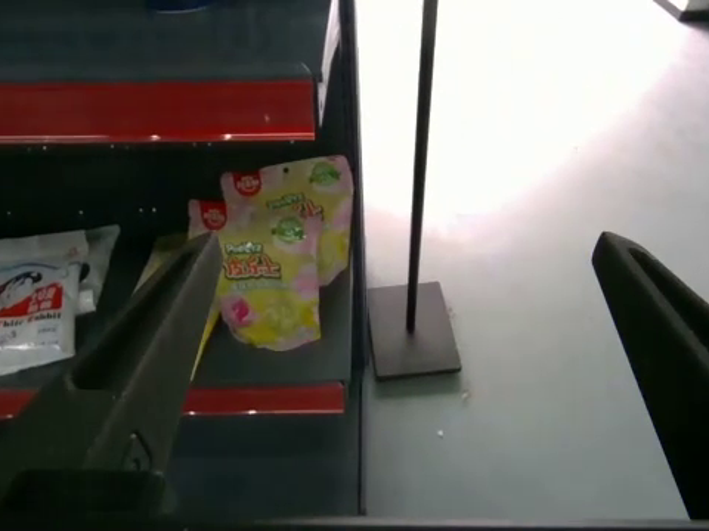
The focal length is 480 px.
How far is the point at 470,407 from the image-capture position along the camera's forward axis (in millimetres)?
1194

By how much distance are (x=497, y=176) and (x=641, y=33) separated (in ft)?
4.668

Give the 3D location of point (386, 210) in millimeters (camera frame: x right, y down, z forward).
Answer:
(115, -190, 1676)

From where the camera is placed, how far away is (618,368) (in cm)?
125.9

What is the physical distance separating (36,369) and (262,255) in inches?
14.10

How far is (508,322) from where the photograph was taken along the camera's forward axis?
135.4cm

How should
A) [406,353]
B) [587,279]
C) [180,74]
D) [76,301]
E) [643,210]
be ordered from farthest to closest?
[643,210], [587,279], [406,353], [76,301], [180,74]

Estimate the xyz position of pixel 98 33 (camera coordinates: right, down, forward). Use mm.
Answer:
(-211, -193, 411)

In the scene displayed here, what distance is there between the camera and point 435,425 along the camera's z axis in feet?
3.813

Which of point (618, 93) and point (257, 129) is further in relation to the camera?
point (618, 93)

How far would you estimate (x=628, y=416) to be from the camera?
118.0cm

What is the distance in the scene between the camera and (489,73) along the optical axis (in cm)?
219.9

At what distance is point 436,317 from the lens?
4.251 ft

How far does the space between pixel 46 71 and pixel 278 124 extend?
0.169 meters

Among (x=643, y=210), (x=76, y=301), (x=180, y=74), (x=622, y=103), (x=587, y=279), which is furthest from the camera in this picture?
(x=622, y=103)

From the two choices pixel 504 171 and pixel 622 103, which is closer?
pixel 504 171

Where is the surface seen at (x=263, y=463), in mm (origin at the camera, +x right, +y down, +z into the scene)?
(-179, 399, 986)

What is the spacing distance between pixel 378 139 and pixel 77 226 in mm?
1289

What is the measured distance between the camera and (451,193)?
5.574 ft

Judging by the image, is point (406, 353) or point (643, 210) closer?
point (406, 353)

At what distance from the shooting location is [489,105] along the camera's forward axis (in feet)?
6.696

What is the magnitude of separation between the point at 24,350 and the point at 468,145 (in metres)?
1.601

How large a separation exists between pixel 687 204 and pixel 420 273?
103.6 cm
